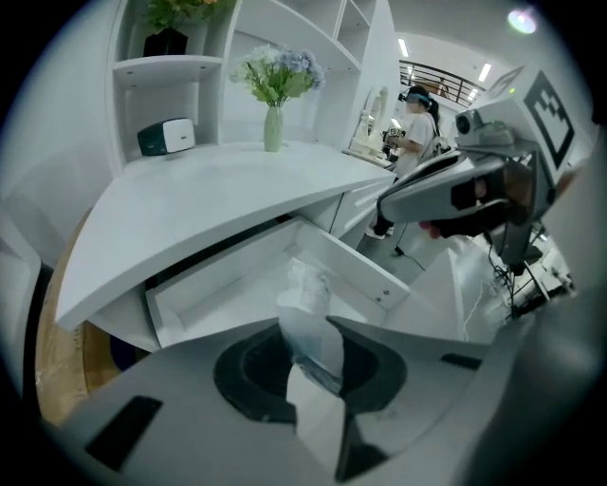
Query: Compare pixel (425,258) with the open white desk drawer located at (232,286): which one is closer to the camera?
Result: The open white desk drawer located at (232,286).
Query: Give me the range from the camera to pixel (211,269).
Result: Approx. 21.3cm.
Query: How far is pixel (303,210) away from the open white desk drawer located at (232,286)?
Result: Approx. 24.6cm.
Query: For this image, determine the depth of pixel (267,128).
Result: Approx. 32.4cm.
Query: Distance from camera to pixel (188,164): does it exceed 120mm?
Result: Yes.
